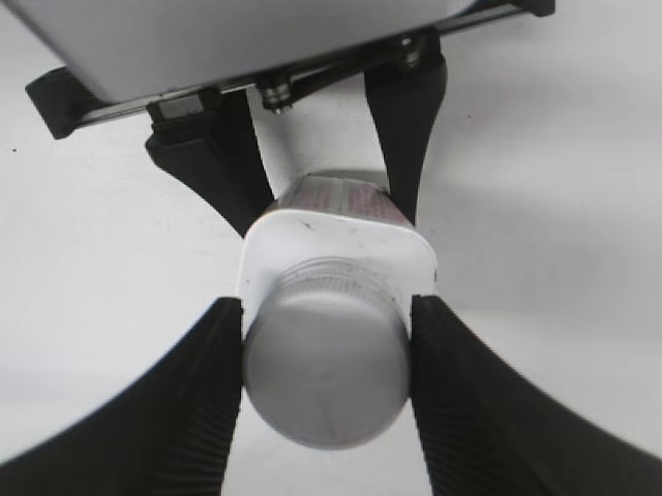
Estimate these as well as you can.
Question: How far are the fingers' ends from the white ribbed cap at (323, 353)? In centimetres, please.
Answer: 0.9

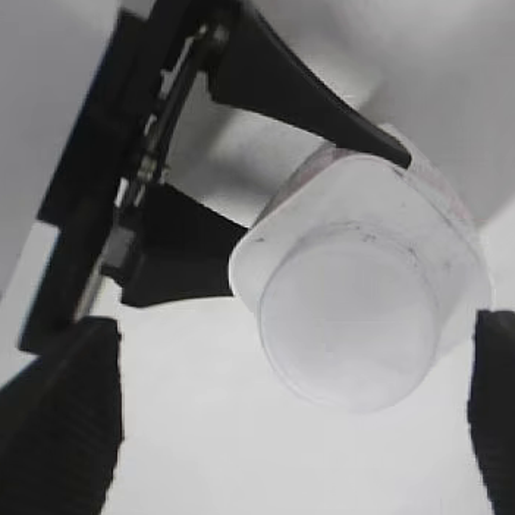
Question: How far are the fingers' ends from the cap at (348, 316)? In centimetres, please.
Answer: 4.0

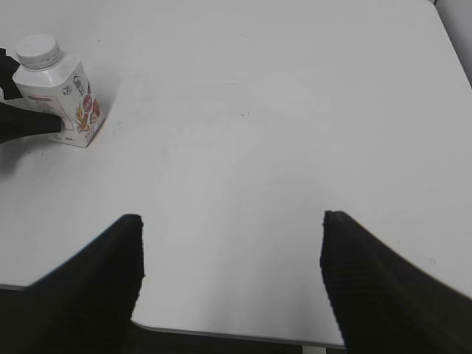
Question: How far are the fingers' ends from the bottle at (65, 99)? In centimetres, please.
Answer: 33.8

